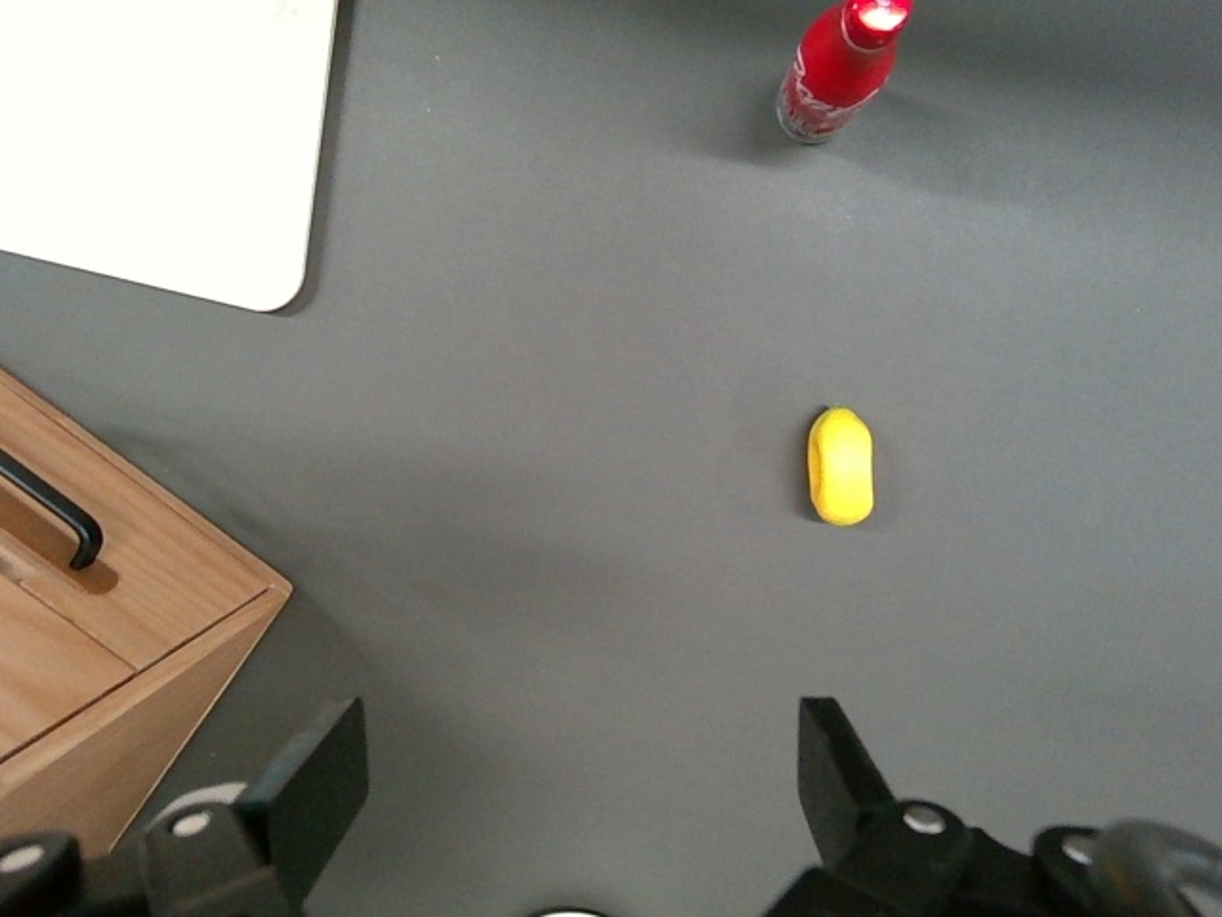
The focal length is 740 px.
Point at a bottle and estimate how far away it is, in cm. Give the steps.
Position in the image: (846, 52)
Endpoints: (801, 46), (883, 83)
Apparent size = √((883 - 801)² + (83 - 46)²) = 90 px
Physical size ≈ 4.8 cm
Depth = focal length × physical size / apparent size = 740 × 4.8 / 90 = 39.5 cm
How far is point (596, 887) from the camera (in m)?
0.655
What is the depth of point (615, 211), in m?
0.529
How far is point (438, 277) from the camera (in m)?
0.548
